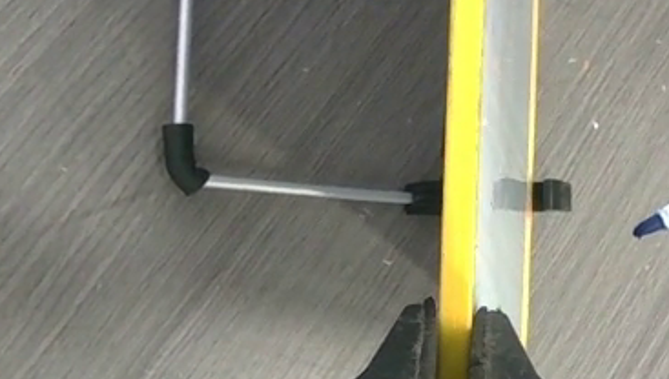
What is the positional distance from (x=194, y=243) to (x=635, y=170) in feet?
0.714

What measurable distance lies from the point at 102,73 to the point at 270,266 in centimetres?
9.3

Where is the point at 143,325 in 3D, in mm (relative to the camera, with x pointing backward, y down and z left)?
(-300, 50, 68)

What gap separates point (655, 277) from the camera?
0.382 m

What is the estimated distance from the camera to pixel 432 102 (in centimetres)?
34.2

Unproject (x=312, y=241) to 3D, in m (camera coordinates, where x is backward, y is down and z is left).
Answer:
(-0.322, 0.021, 0.008)

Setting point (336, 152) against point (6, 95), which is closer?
point (6, 95)

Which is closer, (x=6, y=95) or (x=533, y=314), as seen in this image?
(x=6, y=95)

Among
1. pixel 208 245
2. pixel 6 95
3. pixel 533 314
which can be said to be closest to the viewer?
pixel 6 95

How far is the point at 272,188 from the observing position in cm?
31.6

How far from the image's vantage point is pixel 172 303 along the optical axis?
303 mm

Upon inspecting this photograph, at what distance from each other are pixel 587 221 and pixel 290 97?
15.6cm

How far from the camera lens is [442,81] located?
13.54 inches

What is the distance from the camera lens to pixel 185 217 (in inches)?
12.05

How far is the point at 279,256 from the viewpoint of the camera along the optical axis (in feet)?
1.042

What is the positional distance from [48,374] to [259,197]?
0.318 ft

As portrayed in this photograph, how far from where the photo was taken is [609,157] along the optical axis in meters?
0.375

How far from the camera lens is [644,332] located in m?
0.380

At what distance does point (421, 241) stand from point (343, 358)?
2.35 inches

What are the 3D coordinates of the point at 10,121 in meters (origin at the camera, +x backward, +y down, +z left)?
(-0.288, -0.023, 0.108)

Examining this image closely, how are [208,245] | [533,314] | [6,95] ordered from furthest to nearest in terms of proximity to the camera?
[533,314], [208,245], [6,95]

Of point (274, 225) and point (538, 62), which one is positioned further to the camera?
point (538, 62)
